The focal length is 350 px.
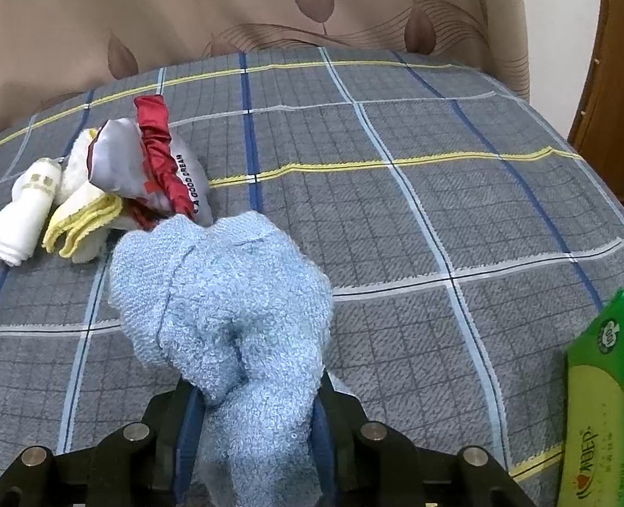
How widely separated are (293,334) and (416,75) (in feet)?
1.289

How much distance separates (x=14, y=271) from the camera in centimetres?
19.4

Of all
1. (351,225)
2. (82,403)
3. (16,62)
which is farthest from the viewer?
(16,62)

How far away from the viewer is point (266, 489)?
91 millimetres

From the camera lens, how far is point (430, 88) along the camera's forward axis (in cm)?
35.1

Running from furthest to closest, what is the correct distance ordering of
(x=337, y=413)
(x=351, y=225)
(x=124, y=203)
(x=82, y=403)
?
(x=351, y=225) → (x=124, y=203) → (x=82, y=403) → (x=337, y=413)

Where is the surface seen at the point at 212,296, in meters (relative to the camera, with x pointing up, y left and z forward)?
(-0.012, 0.028, 0.094)

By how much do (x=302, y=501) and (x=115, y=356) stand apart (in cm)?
11.9

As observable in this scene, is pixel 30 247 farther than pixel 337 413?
Yes

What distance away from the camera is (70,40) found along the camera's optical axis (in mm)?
314

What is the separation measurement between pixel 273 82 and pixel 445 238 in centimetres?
26.9

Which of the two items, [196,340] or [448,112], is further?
[448,112]

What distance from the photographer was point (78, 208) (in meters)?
0.182

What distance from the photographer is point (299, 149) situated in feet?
0.871

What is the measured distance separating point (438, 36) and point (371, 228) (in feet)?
1.366

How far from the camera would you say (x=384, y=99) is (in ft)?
1.079

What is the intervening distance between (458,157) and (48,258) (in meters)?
0.326

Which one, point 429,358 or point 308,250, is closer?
point 429,358

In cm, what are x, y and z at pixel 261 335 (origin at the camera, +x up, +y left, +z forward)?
(-2.4, 1.5, 10.0)

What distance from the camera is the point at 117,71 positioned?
37.5 centimetres

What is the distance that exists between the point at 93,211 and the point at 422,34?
0.490 meters

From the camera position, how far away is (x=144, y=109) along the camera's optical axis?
195mm

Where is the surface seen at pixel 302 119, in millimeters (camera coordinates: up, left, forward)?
(121, 6, 299)
